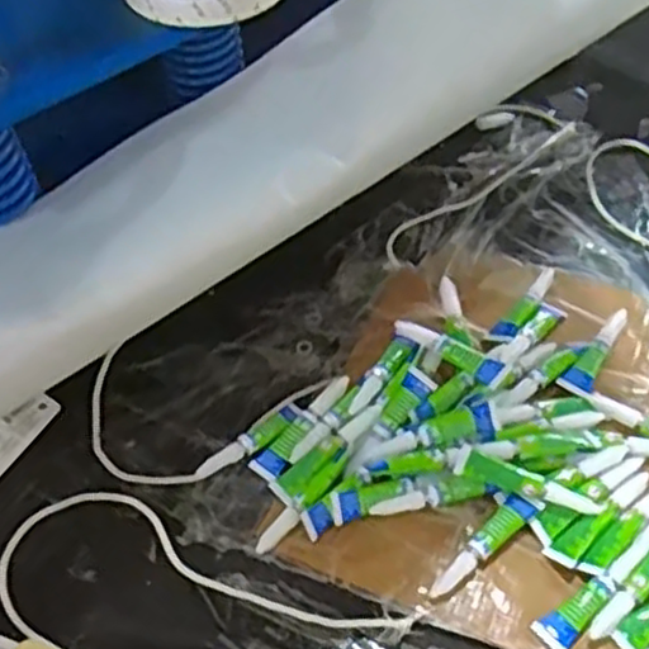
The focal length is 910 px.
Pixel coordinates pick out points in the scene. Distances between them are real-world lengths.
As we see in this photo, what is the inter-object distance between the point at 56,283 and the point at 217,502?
17.4 centimetres

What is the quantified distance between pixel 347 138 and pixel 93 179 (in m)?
0.14

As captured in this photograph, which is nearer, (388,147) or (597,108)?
(388,147)

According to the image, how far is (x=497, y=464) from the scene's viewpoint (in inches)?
20.43

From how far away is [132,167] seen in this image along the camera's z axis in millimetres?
480

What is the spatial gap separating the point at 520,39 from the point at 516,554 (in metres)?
0.31

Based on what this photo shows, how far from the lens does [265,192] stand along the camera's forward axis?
1.597ft

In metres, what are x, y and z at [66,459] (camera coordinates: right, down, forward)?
(-0.160, 0.084, 0.554)

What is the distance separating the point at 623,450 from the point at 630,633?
0.11 m

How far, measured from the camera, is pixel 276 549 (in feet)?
1.70

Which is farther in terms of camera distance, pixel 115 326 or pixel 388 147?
pixel 388 147

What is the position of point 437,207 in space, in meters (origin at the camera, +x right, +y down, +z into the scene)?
(0.086, -0.089, 0.696)

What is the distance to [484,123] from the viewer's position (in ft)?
2.50

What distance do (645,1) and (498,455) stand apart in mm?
349

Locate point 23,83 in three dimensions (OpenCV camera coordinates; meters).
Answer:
(-0.146, -0.117, 0.436)

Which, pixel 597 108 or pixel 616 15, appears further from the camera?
pixel 597 108

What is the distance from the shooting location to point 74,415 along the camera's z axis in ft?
1.90

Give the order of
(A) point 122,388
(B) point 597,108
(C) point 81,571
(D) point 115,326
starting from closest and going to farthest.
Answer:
(D) point 115,326, (C) point 81,571, (A) point 122,388, (B) point 597,108

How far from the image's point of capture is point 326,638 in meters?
0.49

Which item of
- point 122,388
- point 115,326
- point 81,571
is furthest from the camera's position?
point 122,388

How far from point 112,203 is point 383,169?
0.544 feet

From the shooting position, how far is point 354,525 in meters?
0.52

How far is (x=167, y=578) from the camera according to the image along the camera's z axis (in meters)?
0.51
